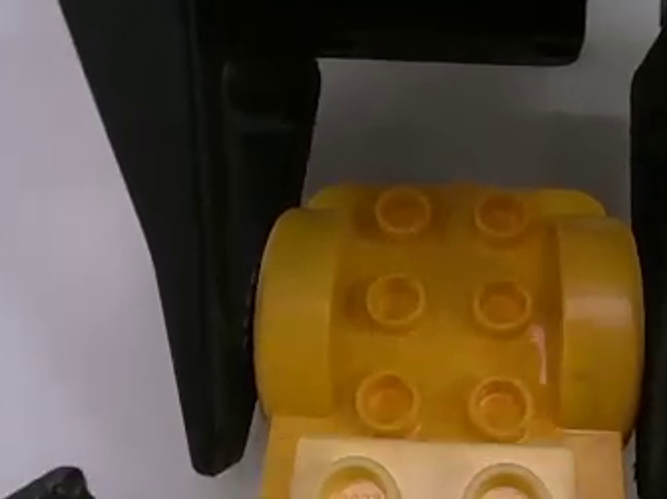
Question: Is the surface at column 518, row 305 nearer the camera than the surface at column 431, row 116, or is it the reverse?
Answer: the surface at column 518, row 305

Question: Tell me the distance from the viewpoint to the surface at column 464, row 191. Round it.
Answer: Somewhere near 12 centimetres.

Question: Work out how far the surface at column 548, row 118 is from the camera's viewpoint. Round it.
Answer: That's 16 centimetres.

